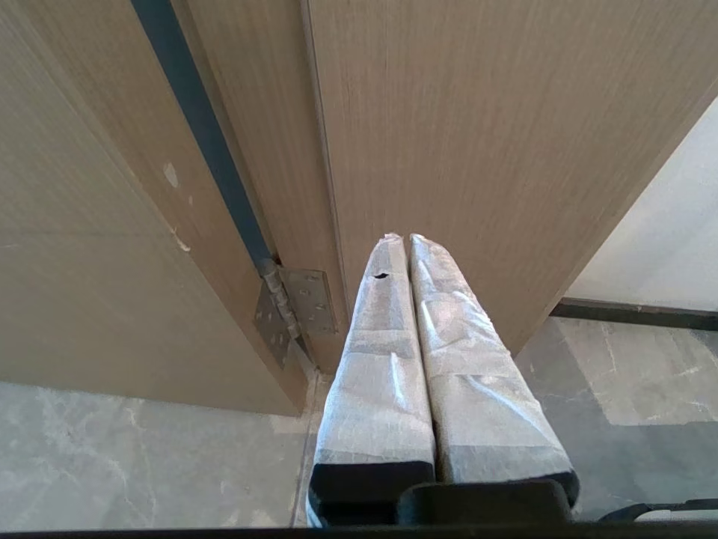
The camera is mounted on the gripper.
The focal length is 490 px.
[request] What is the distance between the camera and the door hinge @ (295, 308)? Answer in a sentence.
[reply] In camera coordinates, the door hinge @ (295, 308) has a depth of 515 mm.
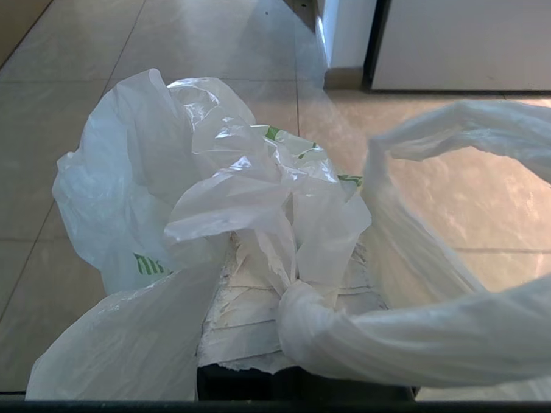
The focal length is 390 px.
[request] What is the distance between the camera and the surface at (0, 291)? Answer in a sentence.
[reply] In camera coordinates, the surface at (0, 291) has a depth of 786 mm.
